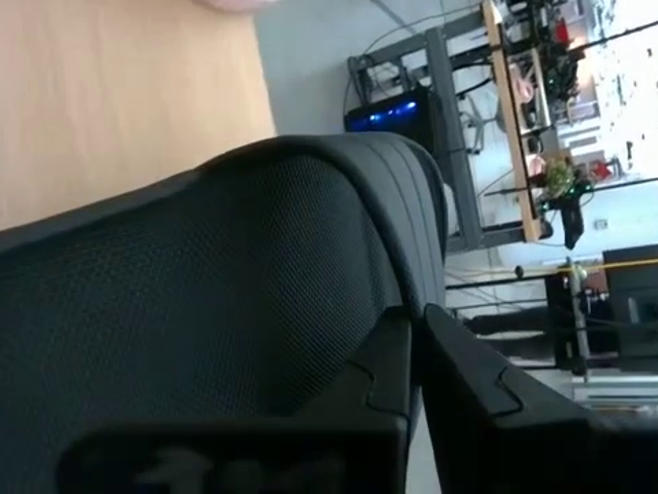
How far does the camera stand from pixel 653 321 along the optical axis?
196.0cm

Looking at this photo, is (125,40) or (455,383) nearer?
(455,383)

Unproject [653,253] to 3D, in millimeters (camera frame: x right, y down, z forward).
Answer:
(1554, 29, 1974)

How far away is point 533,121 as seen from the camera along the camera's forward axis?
2305mm

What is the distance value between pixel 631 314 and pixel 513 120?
111.8cm

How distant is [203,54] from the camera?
0.637ft

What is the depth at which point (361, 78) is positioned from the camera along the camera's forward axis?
2623 mm

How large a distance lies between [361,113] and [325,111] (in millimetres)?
240

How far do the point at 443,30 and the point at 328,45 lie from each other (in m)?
0.62

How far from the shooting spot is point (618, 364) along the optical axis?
2.02 meters

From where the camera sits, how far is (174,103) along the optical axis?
0.18 metres

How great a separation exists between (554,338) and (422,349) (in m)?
2.49

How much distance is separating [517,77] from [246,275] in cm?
255.7

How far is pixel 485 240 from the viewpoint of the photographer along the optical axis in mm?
2375

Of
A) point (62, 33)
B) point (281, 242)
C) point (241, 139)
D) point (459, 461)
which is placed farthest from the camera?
point (241, 139)

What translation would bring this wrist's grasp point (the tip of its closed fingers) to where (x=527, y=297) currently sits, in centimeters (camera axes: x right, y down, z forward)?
(113.0, 27.2, 236.3)

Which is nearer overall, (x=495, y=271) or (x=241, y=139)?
(x=241, y=139)

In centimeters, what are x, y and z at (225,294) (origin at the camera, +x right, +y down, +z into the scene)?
(-2.8, 1.3, 12.2)

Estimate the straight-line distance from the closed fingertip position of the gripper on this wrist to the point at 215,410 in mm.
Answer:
60

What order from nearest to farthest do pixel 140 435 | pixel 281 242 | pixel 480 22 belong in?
pixel 140 435 < pixel 281 242 < pixel 480 22

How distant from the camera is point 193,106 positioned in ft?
0.61

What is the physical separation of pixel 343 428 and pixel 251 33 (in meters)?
0.23

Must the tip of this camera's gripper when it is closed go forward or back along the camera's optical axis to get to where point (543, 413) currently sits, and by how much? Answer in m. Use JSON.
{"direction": "back", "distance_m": 0.052}

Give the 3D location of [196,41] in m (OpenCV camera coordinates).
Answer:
(-0.055, -0.087, 0.192)

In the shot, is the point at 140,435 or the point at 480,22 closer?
the point at 140,435

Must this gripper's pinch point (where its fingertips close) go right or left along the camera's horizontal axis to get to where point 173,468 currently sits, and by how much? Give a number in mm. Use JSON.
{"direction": "left", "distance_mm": 33}

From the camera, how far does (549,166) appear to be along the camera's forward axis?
2214mm
